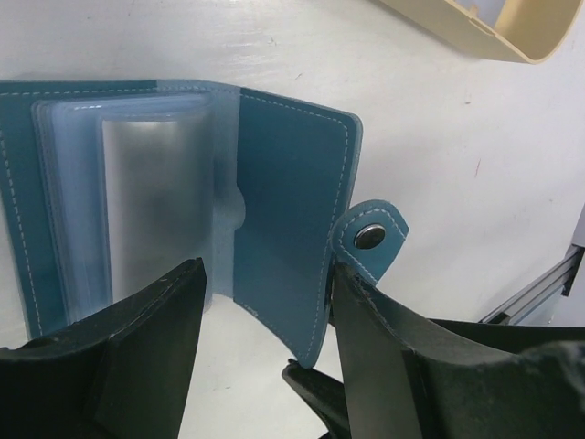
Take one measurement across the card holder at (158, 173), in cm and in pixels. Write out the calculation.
True span: about 14.5 cm
Opposite edges: (2, 197), (403, 239)
Apparent span = sqrt((403 - 2)^2 + (239 - 197)^2) = 403 px
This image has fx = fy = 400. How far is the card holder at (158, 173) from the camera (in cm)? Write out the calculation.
Depth = focal length * true span / apparent span = 400 * 14.5 / 403 = 14.4 cm
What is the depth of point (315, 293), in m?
0.152
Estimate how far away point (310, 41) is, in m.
0.191
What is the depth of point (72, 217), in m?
0.148
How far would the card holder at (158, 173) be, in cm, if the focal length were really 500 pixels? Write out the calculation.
Depth = focal length * true span / apparent span = 500 * 14.5 / 403 = 18.0 cm
